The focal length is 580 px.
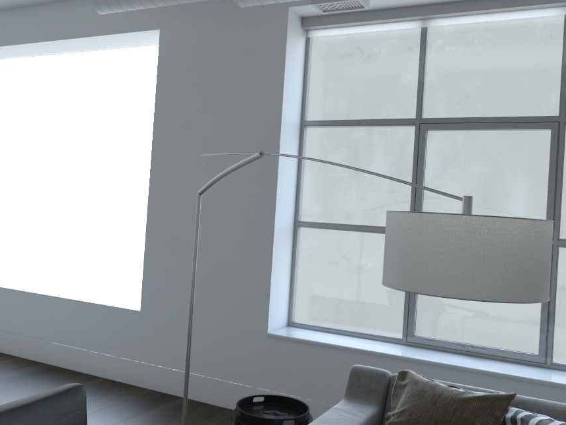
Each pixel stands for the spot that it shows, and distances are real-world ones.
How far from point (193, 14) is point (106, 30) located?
0.90m

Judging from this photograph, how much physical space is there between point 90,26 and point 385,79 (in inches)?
551

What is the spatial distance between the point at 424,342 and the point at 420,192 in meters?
1.02

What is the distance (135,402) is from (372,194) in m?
13.4

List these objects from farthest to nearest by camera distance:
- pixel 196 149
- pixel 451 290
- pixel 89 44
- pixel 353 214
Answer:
pixel 353 214 > pixel 89 44 > pixel 196 149 > pixel 451 290

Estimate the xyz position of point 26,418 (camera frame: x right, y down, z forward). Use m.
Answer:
(-0.93, 0.74, 2.12)

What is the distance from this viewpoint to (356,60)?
56.9 ft

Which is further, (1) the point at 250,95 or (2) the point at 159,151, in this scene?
(2) the point at 159,151

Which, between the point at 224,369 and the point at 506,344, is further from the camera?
the point at 506,344

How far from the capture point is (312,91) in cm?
1698

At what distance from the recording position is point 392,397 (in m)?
2.84

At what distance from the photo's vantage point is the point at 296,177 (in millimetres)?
4456

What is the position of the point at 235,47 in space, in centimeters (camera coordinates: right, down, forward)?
(-36, -124, 438)

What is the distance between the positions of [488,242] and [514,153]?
18.8m

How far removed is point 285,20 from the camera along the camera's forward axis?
13.7ft

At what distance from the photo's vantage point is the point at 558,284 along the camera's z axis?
59.3 feet

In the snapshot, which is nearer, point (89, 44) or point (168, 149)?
point (168, 149)

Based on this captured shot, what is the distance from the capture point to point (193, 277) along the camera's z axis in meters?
3.22

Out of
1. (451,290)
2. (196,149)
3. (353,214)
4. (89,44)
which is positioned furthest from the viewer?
(353,214)

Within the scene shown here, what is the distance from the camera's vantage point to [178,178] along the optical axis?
15.0 feet

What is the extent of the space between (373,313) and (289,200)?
12936 mm

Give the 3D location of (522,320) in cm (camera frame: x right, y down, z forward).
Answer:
(733, 330, 1791)

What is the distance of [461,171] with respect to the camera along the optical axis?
60.4 ft
